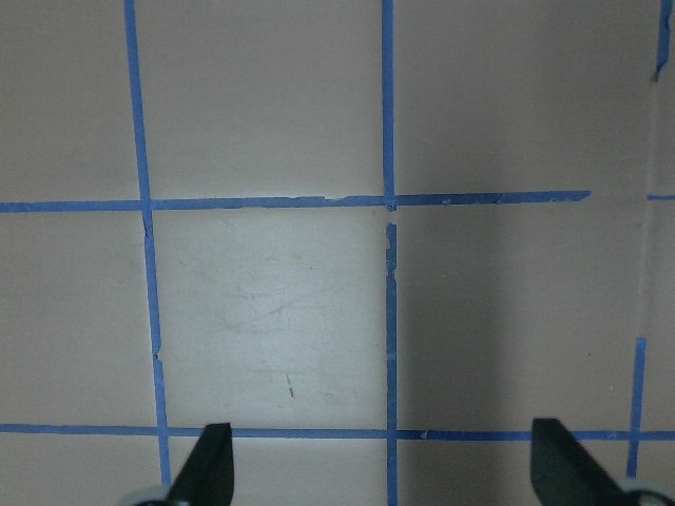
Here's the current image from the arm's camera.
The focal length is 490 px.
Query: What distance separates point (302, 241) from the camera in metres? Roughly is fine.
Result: 0.47
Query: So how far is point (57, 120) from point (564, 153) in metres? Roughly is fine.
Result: 0.48
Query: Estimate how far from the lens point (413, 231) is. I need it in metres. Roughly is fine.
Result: 0.47
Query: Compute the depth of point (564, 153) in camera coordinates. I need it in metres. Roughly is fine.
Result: 0.45
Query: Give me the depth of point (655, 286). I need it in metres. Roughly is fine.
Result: 0.46
